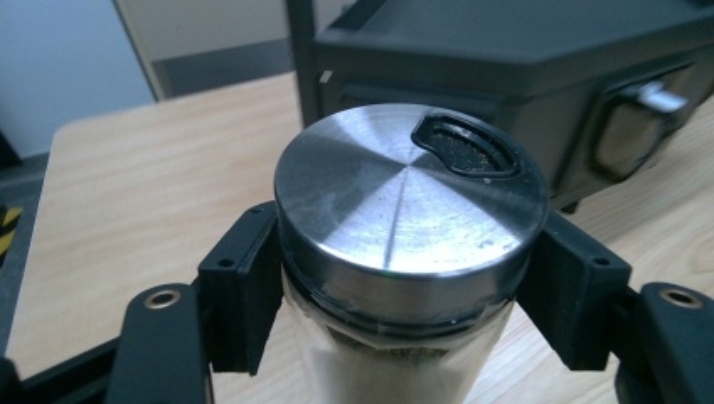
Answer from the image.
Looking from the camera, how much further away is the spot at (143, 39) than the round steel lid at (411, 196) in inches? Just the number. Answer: 45.2
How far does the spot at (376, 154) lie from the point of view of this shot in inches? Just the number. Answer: 3.1
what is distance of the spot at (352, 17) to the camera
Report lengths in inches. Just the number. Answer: 9.8
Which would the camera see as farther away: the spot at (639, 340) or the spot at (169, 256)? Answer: spot at (169, 256)
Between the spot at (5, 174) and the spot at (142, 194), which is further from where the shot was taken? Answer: spot at (5, 174)
